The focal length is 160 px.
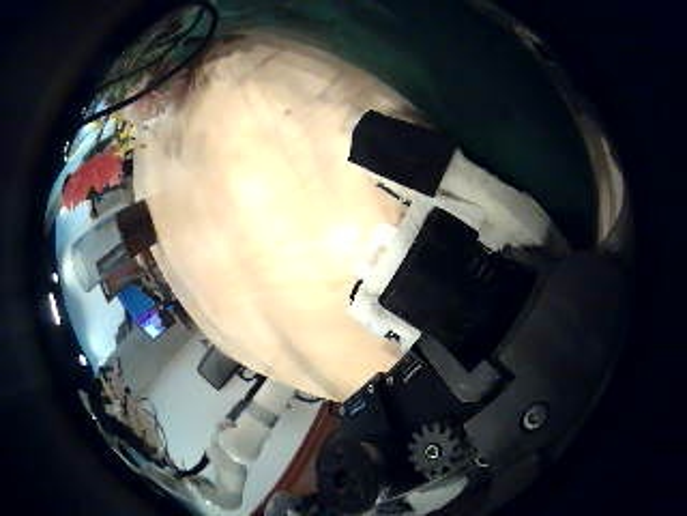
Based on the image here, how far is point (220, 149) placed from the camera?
0.070 meters

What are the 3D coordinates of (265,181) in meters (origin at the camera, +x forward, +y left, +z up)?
(0.070, 0.035, 0.035)

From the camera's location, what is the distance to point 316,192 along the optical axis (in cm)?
6.3

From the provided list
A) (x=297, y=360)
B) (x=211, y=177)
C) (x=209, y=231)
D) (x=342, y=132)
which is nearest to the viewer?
(x=342, y=132)

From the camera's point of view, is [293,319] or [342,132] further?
[293,319]

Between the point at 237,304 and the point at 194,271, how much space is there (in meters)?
0.101

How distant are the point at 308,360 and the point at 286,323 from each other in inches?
2.32

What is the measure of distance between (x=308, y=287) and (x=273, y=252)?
2.8 centimetres

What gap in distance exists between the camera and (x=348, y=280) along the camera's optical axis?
7.8cm

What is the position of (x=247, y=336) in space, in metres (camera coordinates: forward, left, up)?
(0.196, 0.130, -0.117)

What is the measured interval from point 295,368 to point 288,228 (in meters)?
0.200

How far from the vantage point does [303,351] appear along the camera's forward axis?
14.2 cm

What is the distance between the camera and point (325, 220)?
0.068 meters

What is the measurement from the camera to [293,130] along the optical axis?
0.054 metres

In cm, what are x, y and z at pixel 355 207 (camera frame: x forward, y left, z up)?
(6.0, -0.6, 1.8)

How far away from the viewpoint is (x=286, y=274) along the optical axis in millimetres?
94

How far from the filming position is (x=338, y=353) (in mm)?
118

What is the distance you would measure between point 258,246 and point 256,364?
34.7cm

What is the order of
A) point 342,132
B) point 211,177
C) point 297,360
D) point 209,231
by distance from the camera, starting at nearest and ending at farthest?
point 342,132 → point 211,177 → point 209,231 → point 297,360

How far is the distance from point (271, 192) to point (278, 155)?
18 millimetres

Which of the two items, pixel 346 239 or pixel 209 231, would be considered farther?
pixel 209 231

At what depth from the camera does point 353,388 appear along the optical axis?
15.0 centimetres
